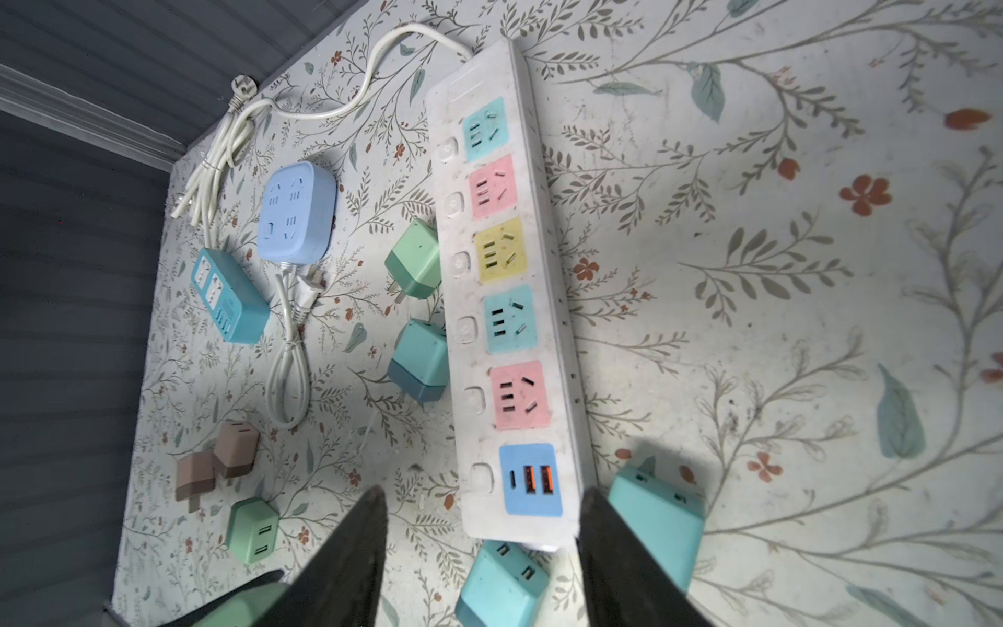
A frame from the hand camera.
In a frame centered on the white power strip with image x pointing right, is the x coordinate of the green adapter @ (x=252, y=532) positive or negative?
negative
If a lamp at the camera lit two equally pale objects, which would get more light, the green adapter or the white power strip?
the white power strip
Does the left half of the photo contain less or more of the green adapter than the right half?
more
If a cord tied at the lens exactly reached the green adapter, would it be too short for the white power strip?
no
